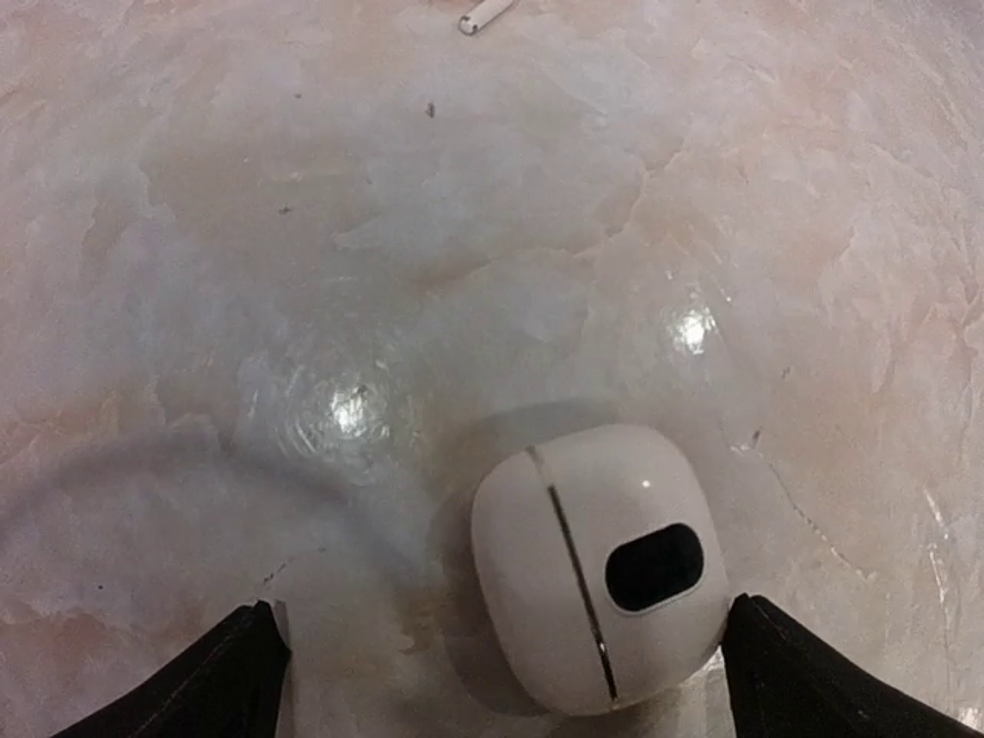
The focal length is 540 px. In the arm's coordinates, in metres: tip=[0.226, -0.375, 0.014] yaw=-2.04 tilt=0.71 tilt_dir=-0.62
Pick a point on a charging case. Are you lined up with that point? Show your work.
Charging case: pixel (600, 565)
Spot straight below the gripper: (500, 638)
Offset right in the picture ~ 0.016 m
Offset up in the picture ~ 0.015 m
Picture right, in the arm's axes = (cos(yaw), sin(yaw)) = (cos(-2.04), sin(-2.04)) = (-0.452, -0.892)
Picture up, in the arm's axes = (-sin(yaw), cos(yaw)) = (0.892, -0.452)
Move = offset right * picture right + offset up * picture up = 0.016 * (-0.452, -0.892) + 0.015 * (0.892, -0.452) = (0.006, -0.021) m
Target = tip + move = (0.226, -0.375) + (0.006, -0.021) = (0.232, -0.396) m
Length of the move = sqrt(0.006**2 + (-0.021)**2) = 0.022 m
Lined up (within 0.02 m)? 0.022 >= 0.02, so no
